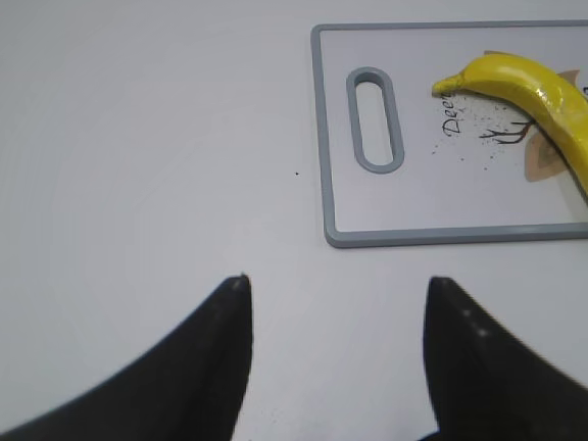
Query: Please estimate the fingertips' distance from the board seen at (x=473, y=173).
a: 16.4 cm
b: 29.4 cm
c: 52.6 cm
d: 9.2 cm
Result: b: 29.4 cm
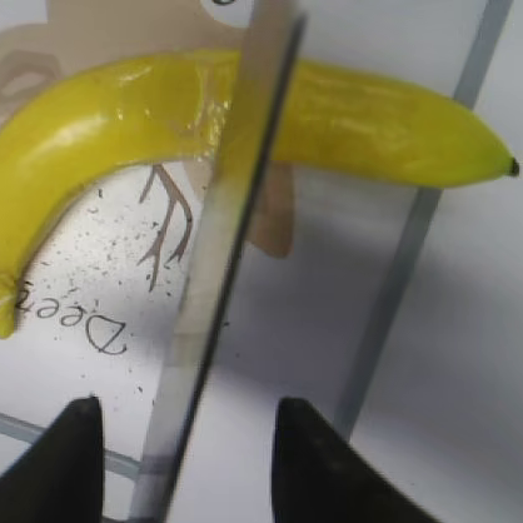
Query: Please estimate the fingertips' distance from the knife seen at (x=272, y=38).
a: 27.0 cm
b: 4.6 cm
c: 8.3 cm
d: 15.0 cm
Result: d: 15.0 cm
